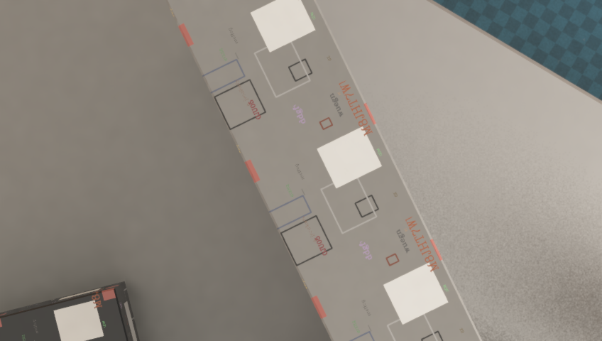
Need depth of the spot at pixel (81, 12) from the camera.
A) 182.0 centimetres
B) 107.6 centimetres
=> B
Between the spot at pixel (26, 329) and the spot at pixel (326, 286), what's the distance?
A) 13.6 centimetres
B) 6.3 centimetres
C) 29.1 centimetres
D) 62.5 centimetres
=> C
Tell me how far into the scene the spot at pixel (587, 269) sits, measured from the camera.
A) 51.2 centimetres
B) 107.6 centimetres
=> B
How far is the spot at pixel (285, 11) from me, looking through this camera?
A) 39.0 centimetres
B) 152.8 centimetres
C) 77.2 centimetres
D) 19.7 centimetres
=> C
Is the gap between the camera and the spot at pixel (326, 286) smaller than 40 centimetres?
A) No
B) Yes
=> A
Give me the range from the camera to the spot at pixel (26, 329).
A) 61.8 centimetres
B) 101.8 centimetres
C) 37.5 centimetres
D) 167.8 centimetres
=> B
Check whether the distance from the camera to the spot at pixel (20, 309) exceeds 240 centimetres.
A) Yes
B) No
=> B
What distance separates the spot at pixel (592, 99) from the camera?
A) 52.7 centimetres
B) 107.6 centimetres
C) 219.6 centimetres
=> B
